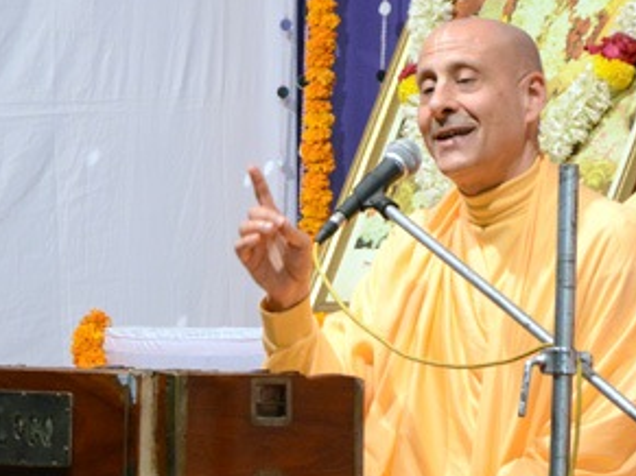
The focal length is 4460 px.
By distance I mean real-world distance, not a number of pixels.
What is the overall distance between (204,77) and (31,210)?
755 millimetres

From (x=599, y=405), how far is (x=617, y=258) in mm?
290

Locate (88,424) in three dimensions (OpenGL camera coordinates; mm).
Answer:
(-335, -272, -6496)

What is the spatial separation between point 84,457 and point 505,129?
6.30 feet

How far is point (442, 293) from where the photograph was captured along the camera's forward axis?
843 cm

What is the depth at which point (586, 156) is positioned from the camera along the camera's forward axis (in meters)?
10.3

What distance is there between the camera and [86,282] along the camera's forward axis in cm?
1209

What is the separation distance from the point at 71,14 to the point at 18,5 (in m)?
0.17

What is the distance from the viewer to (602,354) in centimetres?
773

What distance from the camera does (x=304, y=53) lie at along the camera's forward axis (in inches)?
495

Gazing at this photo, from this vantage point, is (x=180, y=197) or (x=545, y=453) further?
(x=180, y=197)

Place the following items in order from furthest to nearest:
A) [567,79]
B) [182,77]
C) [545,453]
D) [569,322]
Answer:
[182,77] → [567,79] → [545,453] → [569,322]

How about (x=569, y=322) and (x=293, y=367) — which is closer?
(x=569, y=322)

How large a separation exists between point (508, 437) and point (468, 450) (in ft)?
0.59

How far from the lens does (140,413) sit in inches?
252

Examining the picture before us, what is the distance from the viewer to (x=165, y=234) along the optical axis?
12.3 m

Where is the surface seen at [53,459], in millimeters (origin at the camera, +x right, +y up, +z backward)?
(-388, -325, -6528)

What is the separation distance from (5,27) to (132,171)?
1.83 feet

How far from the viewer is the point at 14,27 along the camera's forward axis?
1200cm

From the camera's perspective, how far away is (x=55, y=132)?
39.6ft

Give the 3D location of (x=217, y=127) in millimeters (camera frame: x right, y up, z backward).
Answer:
(-281, 309, -12469)

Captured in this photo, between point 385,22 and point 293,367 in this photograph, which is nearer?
point 293,367

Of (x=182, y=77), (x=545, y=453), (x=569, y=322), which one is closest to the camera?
(x=569, y=322)
